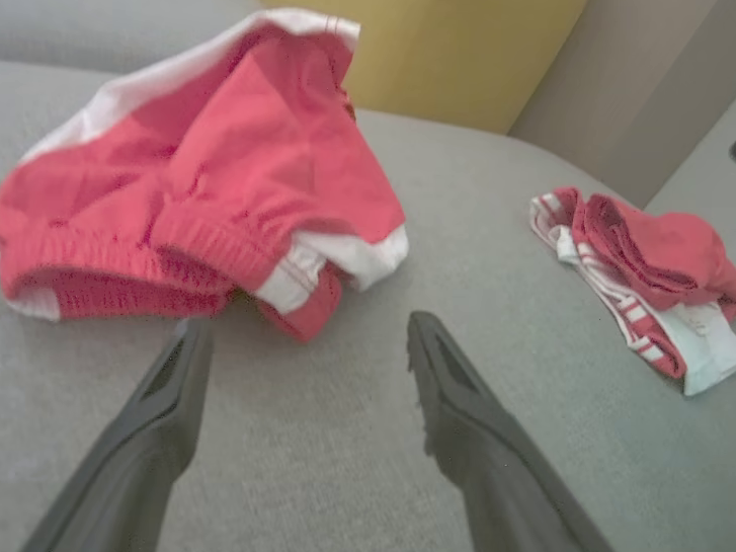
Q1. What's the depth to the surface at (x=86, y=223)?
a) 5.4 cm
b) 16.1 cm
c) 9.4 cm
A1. b) 16.1 cm

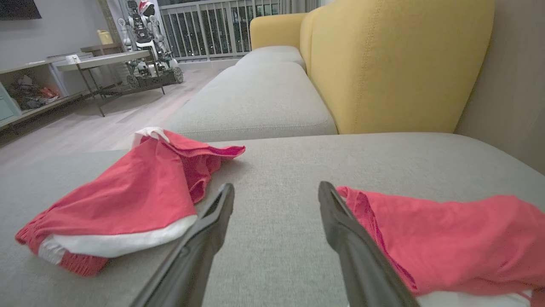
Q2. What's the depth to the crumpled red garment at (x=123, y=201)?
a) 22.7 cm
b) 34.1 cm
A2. a) 22.7 cm

